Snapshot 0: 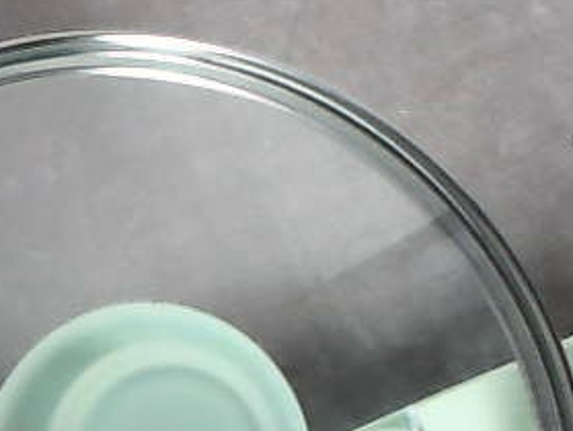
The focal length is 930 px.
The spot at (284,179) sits 0.45 meters from the camera.
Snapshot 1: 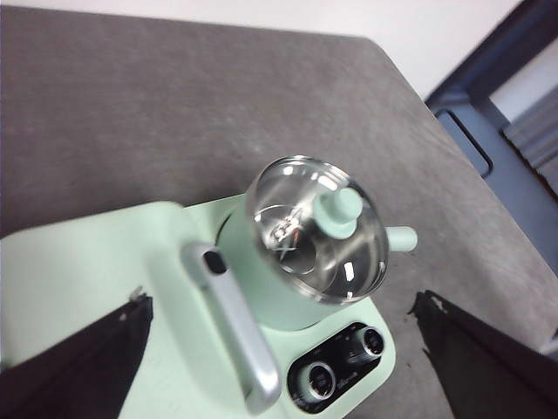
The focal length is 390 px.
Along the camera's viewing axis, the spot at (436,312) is 0.11 meters out.
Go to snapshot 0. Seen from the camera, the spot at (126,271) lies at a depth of 0.42 meters.
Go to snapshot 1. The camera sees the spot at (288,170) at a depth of 0.41 meters.
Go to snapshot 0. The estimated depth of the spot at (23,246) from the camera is 0.41 meters.
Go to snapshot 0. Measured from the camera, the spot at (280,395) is 0.12 meters away.
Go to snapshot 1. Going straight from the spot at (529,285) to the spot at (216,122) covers 0.67 meters.
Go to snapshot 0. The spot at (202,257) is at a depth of 0.43 meters.
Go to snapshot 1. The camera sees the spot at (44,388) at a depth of 0.08 meters.
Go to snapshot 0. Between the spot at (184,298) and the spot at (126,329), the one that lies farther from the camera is the spot at (184,298).
